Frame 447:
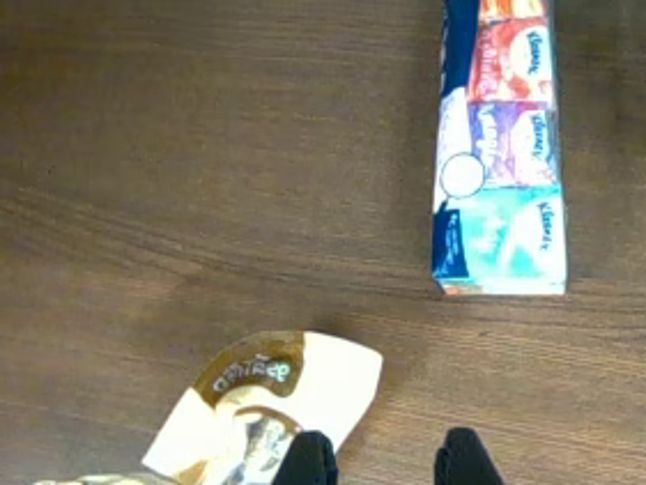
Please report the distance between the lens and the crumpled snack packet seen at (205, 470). 43 centimeters from the camera.
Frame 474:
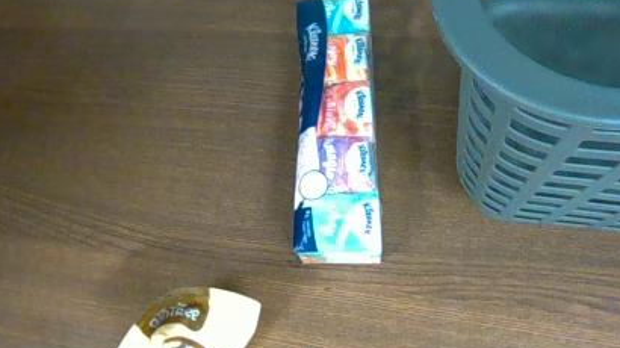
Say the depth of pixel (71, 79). Roughly 60 centimeters from the viewpoint.
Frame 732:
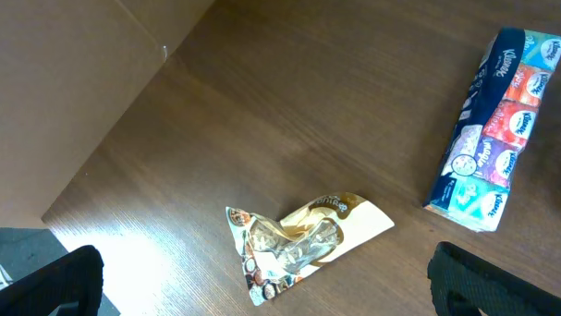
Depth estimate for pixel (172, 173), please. It's roughly 52 centimeters from the lens.
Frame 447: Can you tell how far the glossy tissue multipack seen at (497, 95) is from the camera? 43 centimeters.
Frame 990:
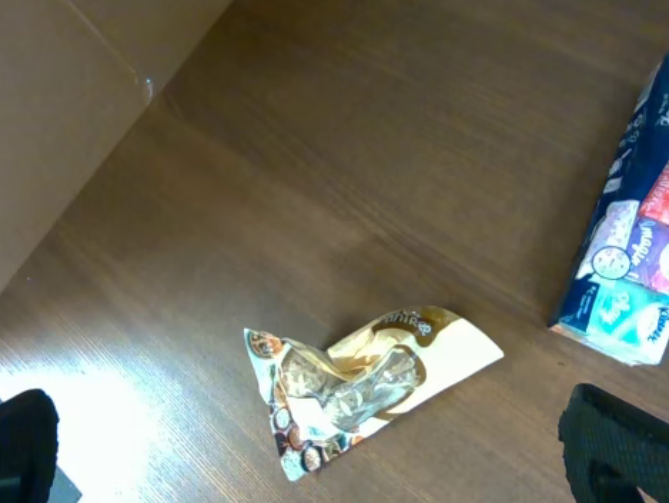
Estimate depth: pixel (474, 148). 48 centimeters.
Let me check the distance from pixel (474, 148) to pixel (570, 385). Close to 24 centimeters.
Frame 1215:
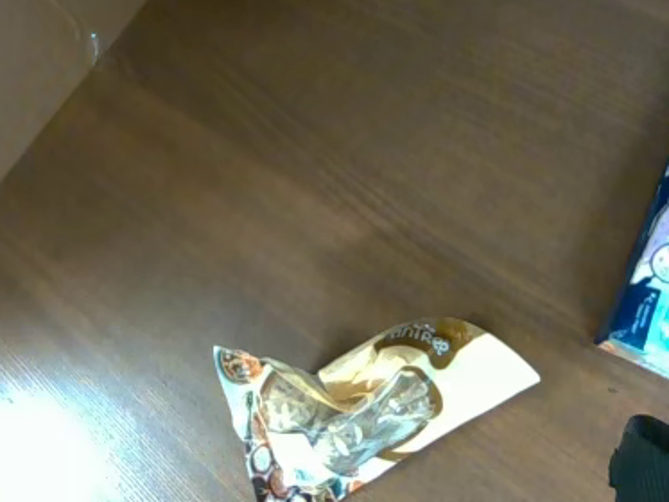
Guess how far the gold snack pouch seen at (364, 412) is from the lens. I'd say 39 centimeters.
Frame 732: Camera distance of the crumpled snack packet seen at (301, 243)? Roughly 39 centimeters.
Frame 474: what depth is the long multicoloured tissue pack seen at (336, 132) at I'd say 45 centimeters.
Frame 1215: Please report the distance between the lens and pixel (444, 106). Maybe 49 centimeters.
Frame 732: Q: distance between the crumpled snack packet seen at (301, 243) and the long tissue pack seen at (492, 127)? I get 28 centimeters.
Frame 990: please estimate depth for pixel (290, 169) Depth: 52 centimeters.
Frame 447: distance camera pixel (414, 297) 47 centimeters.
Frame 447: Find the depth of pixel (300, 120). Roughly 53 centimeters from the viewpoint.
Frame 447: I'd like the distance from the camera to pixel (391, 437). 45 centimeters from the camera.
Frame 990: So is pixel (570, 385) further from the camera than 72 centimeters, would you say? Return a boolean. false
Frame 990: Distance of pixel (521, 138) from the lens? Its depth is about 47 centimeters.
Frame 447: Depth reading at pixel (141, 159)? Pixel (141, 159) sits about 57 centimeters away.
